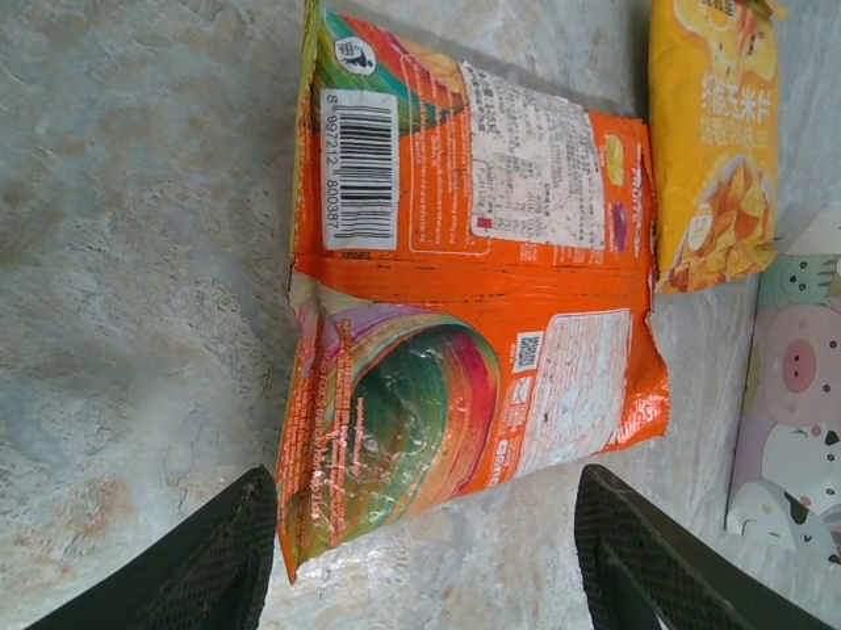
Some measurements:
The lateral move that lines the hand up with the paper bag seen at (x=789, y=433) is 206 millimetres to the right.
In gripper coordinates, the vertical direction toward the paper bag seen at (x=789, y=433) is down.
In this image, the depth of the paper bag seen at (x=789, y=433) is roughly 287 millimetres.
